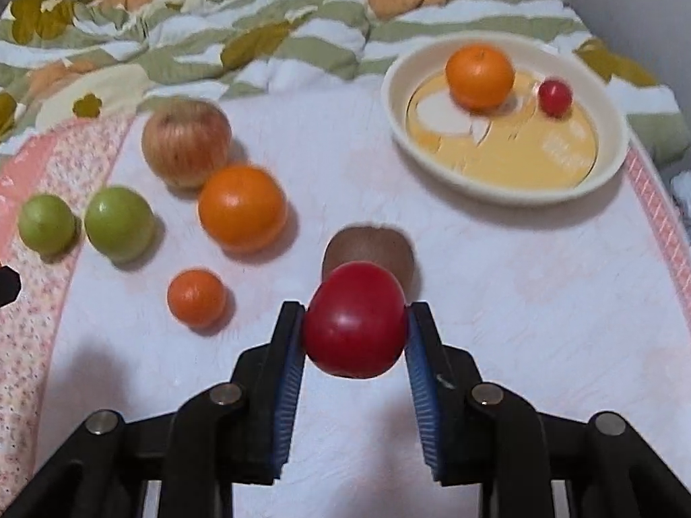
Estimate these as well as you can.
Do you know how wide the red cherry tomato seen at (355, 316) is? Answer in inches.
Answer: 1.1 in
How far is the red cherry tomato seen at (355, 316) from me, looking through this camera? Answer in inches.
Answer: 4.3 in
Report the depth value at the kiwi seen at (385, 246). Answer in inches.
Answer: 8.9 in
